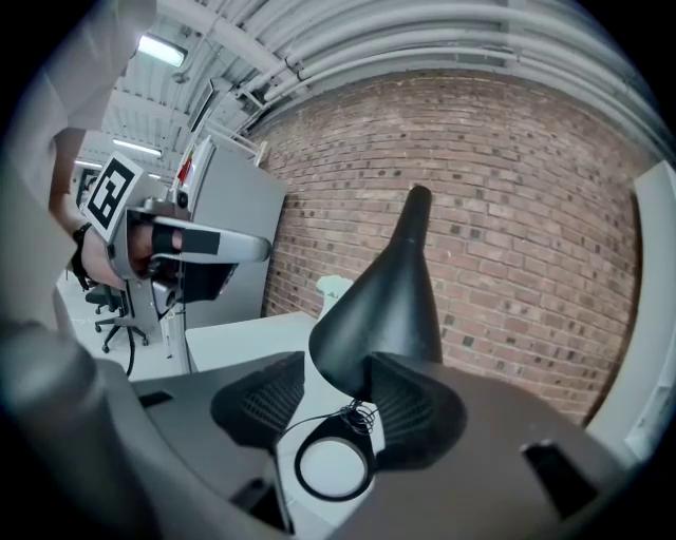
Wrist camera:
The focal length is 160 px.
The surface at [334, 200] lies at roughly 84 cm from the camera.
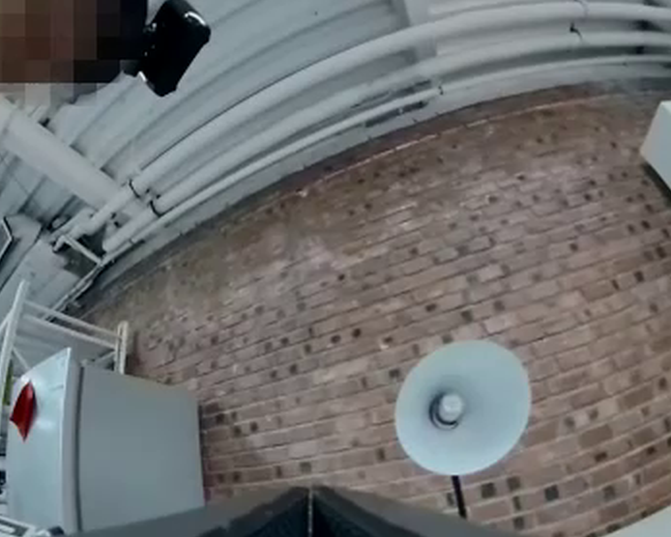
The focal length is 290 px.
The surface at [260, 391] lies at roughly 100 cm from the camera.
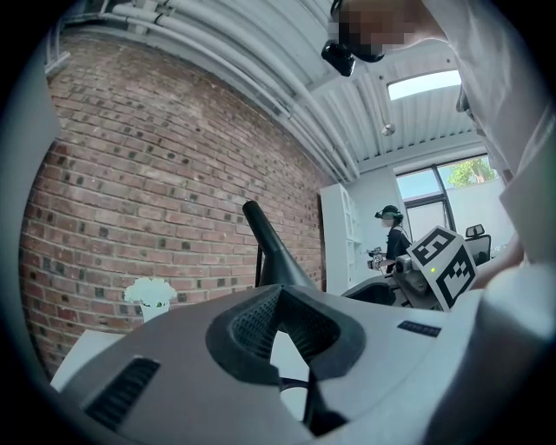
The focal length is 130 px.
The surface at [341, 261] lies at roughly 125 cm from the camera.
